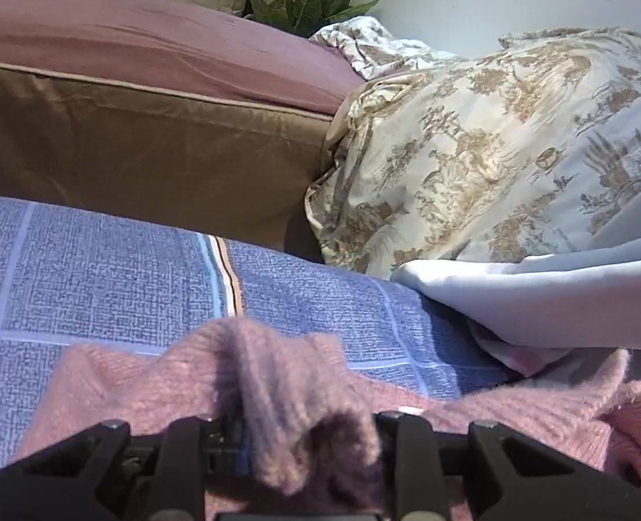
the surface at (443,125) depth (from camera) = 72.8 cm
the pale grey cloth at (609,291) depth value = 25.2 cm
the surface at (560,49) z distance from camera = 70.9 cm
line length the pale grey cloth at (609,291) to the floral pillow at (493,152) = 48.9 cm
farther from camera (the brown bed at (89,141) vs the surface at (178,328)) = the brown bed at (89,141)
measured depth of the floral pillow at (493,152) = 68.5 cm
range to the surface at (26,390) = 18.2 cm
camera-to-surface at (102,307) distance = 23.7 cm
